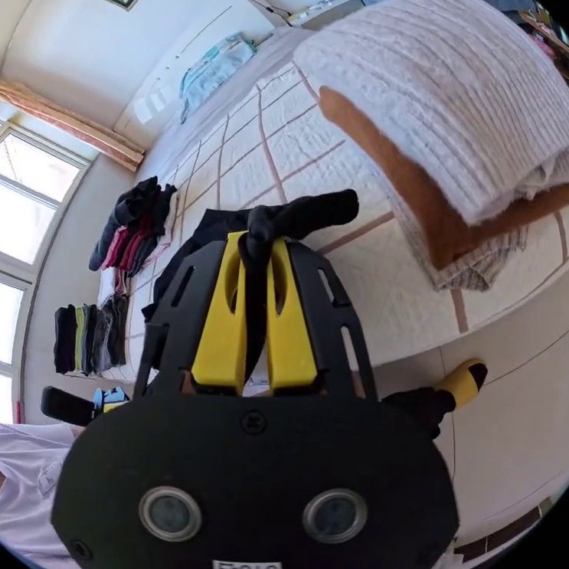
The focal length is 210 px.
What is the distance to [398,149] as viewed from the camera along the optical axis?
15.9cm

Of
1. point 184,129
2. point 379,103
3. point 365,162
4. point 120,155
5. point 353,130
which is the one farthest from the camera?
point 120,155

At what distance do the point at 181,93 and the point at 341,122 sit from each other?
2142 millimetres

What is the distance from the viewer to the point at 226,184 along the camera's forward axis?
1.847ft

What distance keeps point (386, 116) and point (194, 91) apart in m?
1.955

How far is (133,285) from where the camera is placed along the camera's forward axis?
826 mm

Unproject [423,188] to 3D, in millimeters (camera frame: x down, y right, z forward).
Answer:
(-77, 122, 152)

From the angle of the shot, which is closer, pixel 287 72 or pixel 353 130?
pixel 353 130

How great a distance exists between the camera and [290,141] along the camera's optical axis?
1.471 ft

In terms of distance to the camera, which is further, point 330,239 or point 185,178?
point 185,178

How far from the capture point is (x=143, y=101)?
1.384m

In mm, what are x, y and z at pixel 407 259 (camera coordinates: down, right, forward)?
(-29, 157, 248)

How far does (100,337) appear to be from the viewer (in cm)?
80.2

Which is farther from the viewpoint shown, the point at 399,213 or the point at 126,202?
the point at 126,202

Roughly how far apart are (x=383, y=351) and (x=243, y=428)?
288 mm

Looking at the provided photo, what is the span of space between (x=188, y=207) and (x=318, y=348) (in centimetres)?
76.2

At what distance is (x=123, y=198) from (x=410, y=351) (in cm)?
85.7

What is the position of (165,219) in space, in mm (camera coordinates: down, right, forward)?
(-236, -441, 690)

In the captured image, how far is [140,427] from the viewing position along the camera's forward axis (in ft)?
0.134

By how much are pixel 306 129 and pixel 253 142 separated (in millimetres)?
204

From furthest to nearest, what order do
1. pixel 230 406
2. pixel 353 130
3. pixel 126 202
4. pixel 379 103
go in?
pixel 126 202, pixel 353 130, pixel 379 103, pixel 230 406

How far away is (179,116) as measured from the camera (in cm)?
144.2

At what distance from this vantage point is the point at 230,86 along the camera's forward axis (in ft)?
3.123
